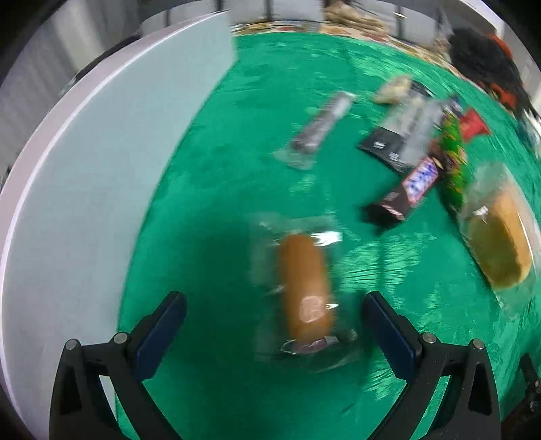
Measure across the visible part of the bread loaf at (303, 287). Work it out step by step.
True span ≈ 2.4 cm
Edges: (284, 290), (330, 285)
Span in pixels = √((330 − 284)² + (290 − 285)²) = 46 px
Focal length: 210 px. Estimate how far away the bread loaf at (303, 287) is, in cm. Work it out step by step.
Distance = focal length × true span / span in pixels = 210 × 2.4 / 46 = 11.0 cm
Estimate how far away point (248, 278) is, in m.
0.121
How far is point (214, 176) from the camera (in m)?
0.153
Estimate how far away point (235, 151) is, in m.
0.162
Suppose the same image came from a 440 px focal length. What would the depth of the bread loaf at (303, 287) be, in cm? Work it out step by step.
Distance = focal length × true span / span in pixels = 440 × 2.4 / 46 = 23.0 cm
